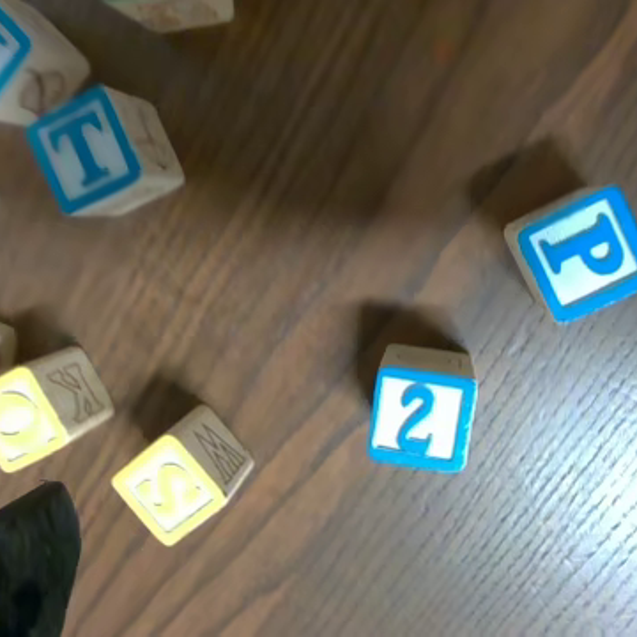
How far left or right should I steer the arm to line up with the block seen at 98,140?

left by 8cm

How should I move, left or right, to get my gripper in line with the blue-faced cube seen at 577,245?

right

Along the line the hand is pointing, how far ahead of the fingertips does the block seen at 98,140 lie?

10cm

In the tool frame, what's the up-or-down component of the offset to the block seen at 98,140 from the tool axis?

up by 5cm

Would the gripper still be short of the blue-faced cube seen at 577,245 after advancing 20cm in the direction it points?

nope

